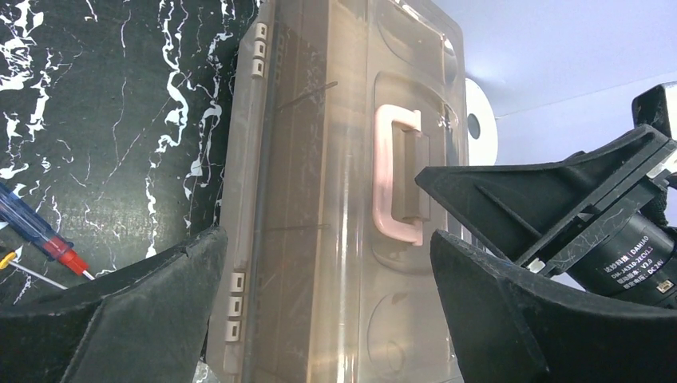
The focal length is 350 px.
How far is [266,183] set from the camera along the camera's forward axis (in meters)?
0.300

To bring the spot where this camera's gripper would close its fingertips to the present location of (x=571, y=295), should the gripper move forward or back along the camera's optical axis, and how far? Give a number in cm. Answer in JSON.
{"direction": "back", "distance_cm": 7.0}

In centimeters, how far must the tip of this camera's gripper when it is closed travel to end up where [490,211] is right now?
11.4

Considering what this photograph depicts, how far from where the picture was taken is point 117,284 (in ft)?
0.276

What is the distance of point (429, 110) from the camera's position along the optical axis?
331 millimetres

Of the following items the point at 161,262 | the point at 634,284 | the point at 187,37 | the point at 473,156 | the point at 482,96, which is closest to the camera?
the point at 161,262

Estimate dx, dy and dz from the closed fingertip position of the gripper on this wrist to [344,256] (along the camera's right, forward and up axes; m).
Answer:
(0.011, 0.095, -0.026)

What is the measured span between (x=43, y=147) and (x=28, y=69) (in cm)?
7.1

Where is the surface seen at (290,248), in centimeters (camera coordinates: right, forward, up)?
(-3.2, 26.3, -4.1)

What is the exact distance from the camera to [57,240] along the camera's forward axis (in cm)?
29.3

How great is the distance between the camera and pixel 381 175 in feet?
0.899

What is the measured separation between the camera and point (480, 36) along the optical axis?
1.897 feet

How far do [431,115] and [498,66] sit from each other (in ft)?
1.468

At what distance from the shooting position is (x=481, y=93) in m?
0.742

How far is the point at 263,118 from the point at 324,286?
166mm

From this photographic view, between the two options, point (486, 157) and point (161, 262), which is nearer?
point (161, 262)

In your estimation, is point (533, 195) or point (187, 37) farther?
point (187, 37)

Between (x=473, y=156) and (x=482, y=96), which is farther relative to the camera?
(x=482, y=96)

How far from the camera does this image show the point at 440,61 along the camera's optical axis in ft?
1.158

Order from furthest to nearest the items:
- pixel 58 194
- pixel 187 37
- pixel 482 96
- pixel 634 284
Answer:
pixel 482 96, pixel 187 37, pixel 58 194, pixel 634 284

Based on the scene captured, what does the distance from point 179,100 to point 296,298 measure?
0.273m

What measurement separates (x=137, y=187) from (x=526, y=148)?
838mm

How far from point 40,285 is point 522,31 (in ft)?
2.345

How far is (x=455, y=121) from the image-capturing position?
35.9 centimetres

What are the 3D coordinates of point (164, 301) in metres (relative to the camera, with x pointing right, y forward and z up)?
(-0.047, 0.096, -0.030)

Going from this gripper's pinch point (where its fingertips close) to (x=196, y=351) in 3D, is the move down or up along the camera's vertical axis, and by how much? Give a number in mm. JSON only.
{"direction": "down", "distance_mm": 37}

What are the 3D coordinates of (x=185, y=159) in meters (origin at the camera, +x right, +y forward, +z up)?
(-0.165, 0.386, 0.039)
